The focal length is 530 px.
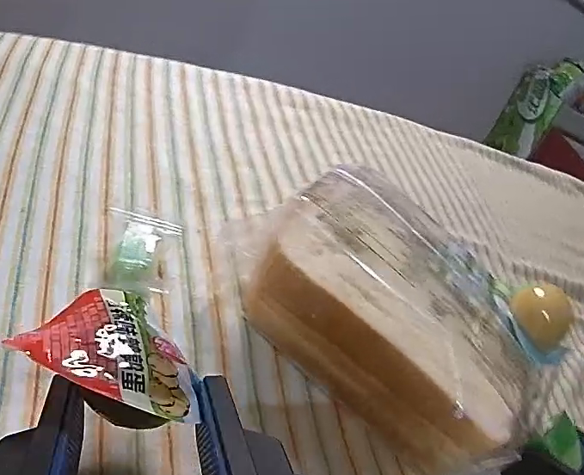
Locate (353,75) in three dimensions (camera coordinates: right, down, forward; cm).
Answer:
(10.8, -25.5, 82.2)

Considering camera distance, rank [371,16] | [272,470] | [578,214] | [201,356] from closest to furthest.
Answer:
1. [272,470]
2. [201,356]
3. [578,214]
4. [371,16]

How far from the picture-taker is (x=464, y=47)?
2.762 feet

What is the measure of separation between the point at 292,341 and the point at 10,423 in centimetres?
8.5

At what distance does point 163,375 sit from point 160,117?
16.2cm

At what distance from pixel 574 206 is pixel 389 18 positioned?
0.475 m

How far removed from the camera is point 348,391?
15.7 cm

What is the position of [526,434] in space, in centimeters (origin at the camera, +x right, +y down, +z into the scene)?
(7.7, 5.8, 14.7)

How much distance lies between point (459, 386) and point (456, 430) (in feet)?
0.041

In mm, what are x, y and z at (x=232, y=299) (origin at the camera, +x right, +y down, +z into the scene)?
(-19, 20, 174)

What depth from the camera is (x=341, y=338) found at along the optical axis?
0.151m

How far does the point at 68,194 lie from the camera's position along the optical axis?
17.4 cm

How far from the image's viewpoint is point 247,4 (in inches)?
27.02

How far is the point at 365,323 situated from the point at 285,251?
0.031 metres

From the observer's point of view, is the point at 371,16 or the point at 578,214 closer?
the point at 578,214

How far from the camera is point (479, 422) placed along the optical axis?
0.459 ft

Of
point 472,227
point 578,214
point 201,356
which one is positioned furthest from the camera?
point 578,214

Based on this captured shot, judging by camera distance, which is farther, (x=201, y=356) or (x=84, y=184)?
(x=84, y=184)

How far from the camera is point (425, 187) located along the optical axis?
11.72 inches

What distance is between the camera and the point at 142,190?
19.3 centimetres

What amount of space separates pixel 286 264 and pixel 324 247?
0.012 metres

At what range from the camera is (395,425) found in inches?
6.02

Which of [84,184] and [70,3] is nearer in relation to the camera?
[84,184]
